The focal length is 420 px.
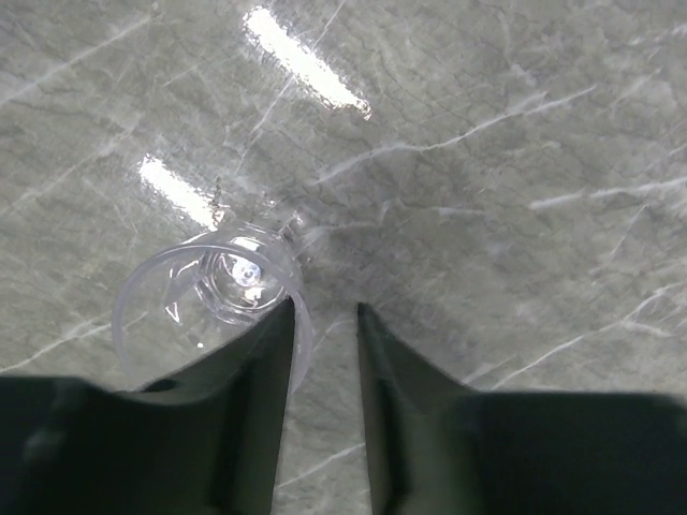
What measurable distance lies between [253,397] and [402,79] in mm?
150

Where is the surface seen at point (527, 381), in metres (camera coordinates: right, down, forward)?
(0.100, 0.065, 0.225)

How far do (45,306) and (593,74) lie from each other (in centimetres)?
27.7

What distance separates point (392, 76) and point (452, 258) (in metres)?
0.087

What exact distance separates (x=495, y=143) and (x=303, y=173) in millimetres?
88

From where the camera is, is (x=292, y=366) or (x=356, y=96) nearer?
(x=356, y=96)

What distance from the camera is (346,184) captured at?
19.2 centimetres

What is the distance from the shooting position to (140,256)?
19.9cm

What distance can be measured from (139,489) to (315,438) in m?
0.201

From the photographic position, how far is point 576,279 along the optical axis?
20.9 centimetres

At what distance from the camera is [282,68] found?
0.177m

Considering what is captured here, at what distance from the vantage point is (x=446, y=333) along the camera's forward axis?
8.48 inches

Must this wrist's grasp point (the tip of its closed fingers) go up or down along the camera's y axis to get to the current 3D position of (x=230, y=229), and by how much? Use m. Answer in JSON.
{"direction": "up", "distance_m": 0.032}

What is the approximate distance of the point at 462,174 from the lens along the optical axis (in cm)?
19.2

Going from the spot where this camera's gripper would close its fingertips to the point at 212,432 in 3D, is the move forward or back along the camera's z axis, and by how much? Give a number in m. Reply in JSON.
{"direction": "back", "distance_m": 0.093}

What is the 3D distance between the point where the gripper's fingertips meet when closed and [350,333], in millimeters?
68

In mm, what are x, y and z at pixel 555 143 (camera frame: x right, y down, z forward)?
(97, -53, 190)

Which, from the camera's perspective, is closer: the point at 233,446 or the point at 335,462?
the point at 233,446

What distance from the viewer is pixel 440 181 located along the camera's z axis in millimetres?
193

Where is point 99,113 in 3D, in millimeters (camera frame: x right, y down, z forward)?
(-105, -64, 180)

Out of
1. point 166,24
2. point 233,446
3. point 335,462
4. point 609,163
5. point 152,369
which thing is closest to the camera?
point 233,446

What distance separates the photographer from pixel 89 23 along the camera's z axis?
170 mm

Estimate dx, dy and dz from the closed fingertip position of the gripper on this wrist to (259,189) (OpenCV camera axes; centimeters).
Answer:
(-3.2, -5.0, 4.2)

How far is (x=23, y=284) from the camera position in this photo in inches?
7.90

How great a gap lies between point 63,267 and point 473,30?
0.215 metres

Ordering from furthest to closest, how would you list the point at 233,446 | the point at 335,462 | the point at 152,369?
the point at 335,462 > the point at 152,369 > the point at 233,446

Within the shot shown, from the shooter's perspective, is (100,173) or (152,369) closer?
(100,173)
